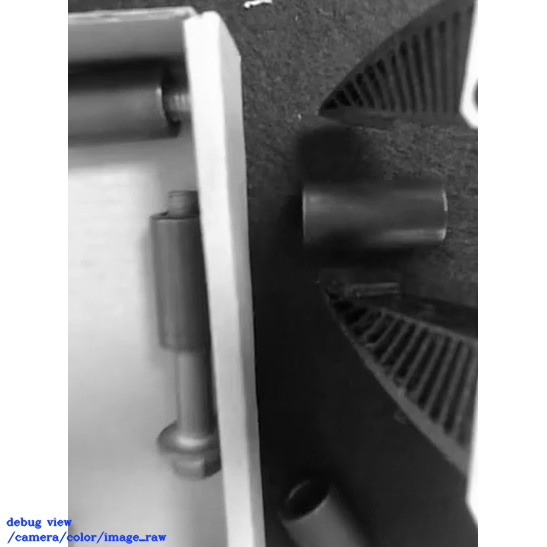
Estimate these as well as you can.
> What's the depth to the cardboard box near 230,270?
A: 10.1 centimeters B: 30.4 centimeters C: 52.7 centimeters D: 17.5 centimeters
A: 10.1 centimeters
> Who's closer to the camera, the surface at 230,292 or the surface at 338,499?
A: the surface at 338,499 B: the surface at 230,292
B: the surface at 230,292
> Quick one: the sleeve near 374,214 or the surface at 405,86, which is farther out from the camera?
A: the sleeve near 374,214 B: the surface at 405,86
A: the sleeve near 374,214
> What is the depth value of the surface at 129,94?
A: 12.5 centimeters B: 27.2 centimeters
A: 12.5 centimeters
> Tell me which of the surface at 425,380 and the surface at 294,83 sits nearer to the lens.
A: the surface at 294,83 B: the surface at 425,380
B: the surface at 425,380
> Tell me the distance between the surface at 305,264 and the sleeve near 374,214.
2.9 centimeters.
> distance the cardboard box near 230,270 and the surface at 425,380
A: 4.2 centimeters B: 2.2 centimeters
A: 4.2 centimeters
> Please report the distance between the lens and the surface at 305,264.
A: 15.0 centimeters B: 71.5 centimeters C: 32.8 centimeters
A: 15.0 centimeters
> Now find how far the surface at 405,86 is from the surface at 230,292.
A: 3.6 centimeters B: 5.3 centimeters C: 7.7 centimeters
B: 5.3 centimeters
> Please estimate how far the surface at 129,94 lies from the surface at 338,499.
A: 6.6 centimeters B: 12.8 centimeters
B: 12.8 centimeters
